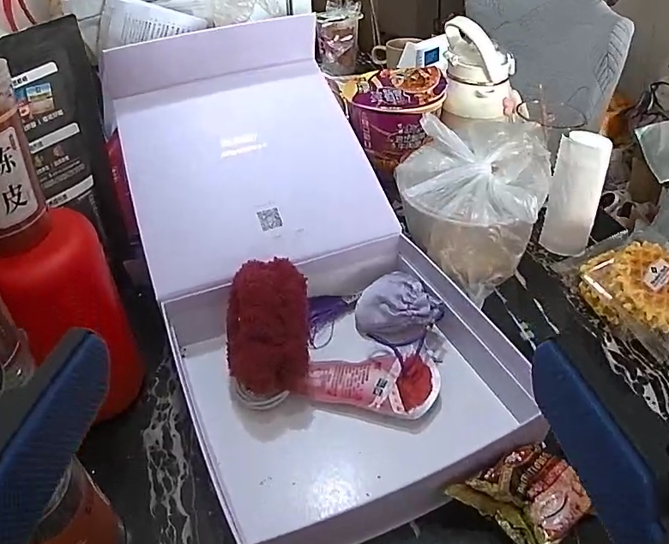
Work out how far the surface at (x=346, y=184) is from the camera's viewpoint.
48.2 cm
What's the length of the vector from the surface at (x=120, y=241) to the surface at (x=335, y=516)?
32.4 cm
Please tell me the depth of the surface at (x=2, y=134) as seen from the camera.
26.0 cm
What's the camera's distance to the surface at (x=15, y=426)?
7.6 cm
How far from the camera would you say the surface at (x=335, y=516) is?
27.5 cm
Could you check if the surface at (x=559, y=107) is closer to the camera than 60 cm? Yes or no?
no
